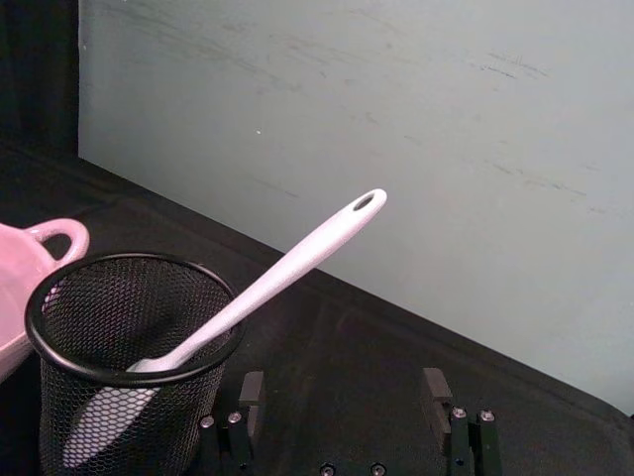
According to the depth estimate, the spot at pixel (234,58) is 70.3 centimetres from the camera.
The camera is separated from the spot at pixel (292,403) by 28.5 centimetres.
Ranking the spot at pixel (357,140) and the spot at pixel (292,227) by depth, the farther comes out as the spot at pixel (292,227).
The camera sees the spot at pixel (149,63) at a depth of 76.0 centimetres.
